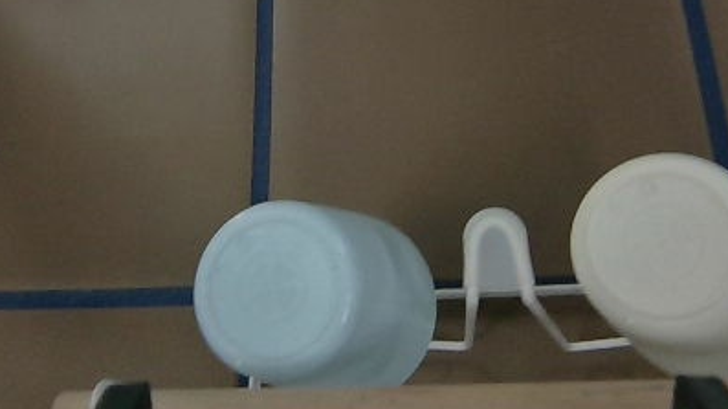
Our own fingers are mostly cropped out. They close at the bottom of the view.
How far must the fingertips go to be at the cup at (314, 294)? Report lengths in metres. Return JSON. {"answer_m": 0.104}
